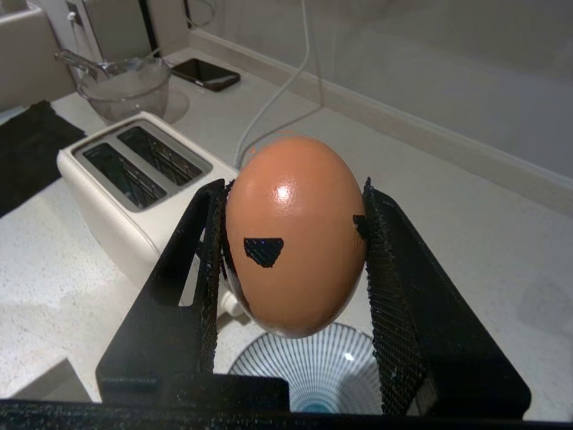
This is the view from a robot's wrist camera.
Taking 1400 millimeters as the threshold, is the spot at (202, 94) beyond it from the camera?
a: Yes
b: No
b: No
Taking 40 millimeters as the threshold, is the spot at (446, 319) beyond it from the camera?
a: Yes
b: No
a: Yes
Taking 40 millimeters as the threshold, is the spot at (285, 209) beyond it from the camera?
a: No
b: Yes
b: Yes
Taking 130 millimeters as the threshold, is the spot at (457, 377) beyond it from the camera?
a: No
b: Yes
a: No
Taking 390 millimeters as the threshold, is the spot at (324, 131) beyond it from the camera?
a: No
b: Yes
b: Yes
